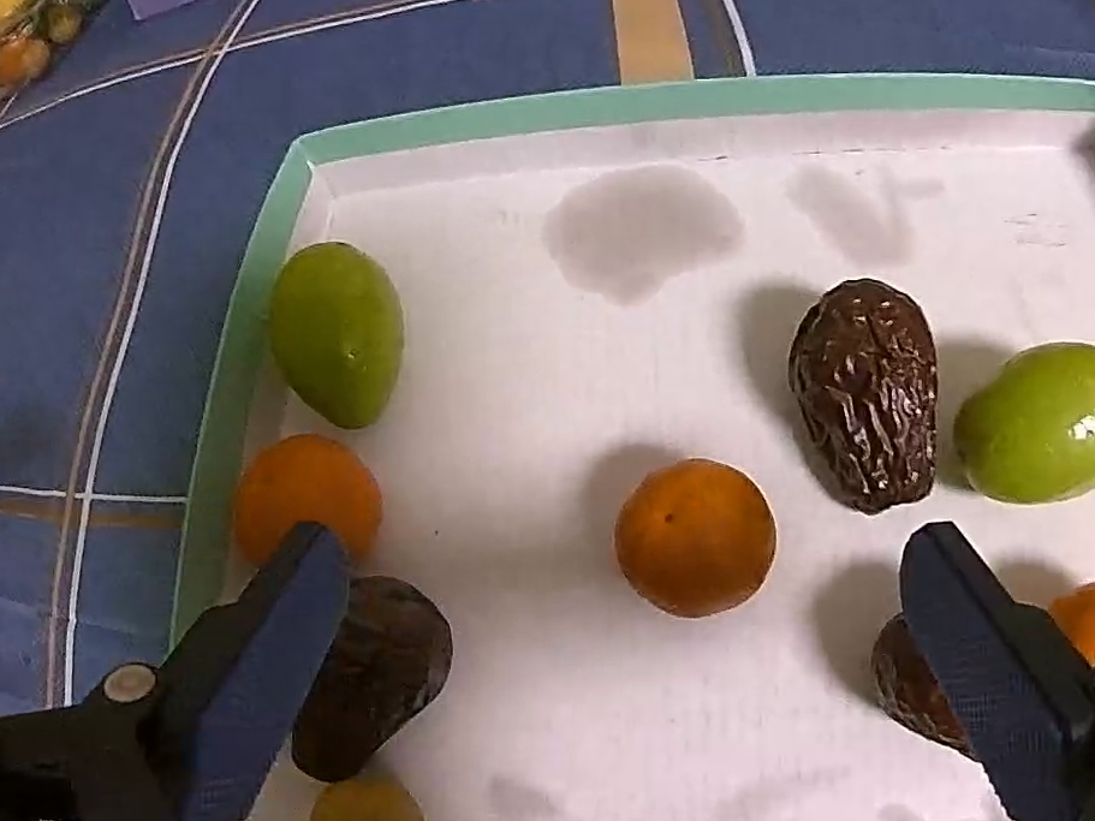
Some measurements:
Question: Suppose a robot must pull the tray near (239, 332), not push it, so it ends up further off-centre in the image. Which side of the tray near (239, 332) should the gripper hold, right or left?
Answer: Left

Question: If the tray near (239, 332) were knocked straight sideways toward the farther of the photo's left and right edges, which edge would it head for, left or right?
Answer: Right

